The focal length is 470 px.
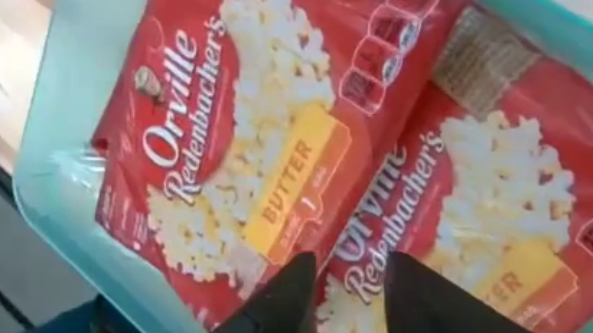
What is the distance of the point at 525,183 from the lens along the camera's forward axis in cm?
13.9

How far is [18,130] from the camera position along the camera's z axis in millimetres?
316

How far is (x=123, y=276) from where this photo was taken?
19.5cm

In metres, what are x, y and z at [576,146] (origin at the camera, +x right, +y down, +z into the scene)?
(0.079, -0.006, 0.130)

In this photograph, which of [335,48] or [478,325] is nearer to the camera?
[478,325]

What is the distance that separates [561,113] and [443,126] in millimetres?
34

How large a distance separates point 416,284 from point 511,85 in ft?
0.271

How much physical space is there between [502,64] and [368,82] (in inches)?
1.62

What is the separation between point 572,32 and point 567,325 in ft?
0.283

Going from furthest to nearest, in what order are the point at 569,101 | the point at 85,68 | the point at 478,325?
1. the point at 85,68
2. the point at 569,101
3. the point at 478,325

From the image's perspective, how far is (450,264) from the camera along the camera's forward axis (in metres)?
0.156

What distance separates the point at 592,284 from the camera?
13.1 cm

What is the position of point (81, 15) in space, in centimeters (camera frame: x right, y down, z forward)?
(-8.6, -6.0, 19.0)

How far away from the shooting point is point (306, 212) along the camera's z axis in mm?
154

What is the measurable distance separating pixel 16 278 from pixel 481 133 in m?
2.015

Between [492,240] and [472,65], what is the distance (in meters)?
0.055

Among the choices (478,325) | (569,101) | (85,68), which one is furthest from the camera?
(85,68)

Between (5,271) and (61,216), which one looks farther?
(5,271)

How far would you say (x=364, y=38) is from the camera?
0.134 metres

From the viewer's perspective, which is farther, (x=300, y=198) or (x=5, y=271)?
(x=5, y=271)

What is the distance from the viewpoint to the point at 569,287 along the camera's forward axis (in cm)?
13.4

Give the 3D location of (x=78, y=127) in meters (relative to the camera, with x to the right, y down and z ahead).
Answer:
(-0.101, -0.018, 0.219)

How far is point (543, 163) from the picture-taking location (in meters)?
0.135
